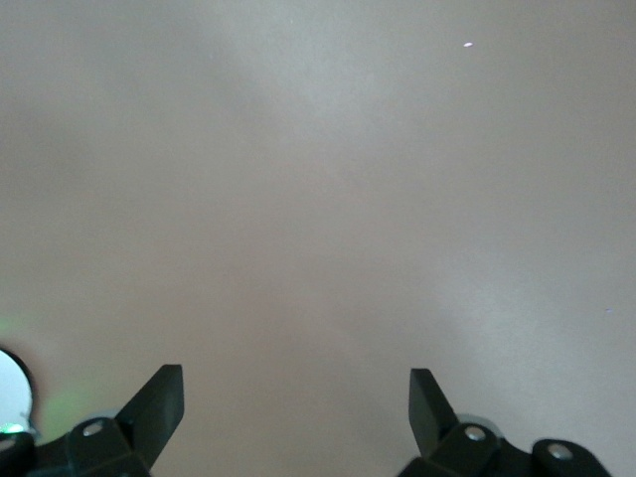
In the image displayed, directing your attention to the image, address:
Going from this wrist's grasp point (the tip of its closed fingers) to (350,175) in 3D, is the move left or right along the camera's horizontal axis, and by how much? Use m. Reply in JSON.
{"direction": "right", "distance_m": 0.046}

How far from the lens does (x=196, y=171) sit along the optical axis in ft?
1.634

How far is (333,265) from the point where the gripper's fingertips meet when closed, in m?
0.335

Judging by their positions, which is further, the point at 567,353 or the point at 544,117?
the point at 567,353

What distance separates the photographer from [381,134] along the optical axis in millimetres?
466

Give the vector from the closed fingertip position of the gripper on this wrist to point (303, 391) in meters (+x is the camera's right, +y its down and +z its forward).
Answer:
(-0.014, 0.142, 0.364)

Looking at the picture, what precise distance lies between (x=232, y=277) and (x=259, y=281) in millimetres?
38

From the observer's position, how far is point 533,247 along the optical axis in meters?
0.467

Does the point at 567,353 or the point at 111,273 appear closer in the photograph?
the point at 567,353

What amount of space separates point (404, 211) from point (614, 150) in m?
0.247

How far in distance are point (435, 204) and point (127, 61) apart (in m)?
0.428

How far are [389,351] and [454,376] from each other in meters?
0.091

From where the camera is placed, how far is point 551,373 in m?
0.488

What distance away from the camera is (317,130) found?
0.473m

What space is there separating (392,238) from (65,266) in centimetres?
45.7

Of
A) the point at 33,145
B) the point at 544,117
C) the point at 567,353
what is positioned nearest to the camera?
the point at 544,117

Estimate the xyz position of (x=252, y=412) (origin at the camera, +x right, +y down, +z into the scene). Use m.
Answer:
(-0.097, 0.241, 0.543)

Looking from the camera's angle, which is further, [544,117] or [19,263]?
[19,263]

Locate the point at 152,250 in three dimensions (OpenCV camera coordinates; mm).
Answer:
(-229, 11, 522)

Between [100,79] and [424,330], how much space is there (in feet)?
1.739

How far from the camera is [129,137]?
501 millimetres

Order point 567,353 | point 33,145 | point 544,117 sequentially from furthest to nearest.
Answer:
point 33,145, point 567,353, point 544,117

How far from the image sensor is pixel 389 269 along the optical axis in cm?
49.0

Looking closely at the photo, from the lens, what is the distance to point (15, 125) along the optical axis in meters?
0.516

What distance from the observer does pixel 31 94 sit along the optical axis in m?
0.507

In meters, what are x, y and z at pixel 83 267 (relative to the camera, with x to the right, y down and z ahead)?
(-0.333, 0.035, 0.537)

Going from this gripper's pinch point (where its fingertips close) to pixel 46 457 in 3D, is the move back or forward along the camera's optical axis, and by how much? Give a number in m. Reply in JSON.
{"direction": "back", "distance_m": 0.064}
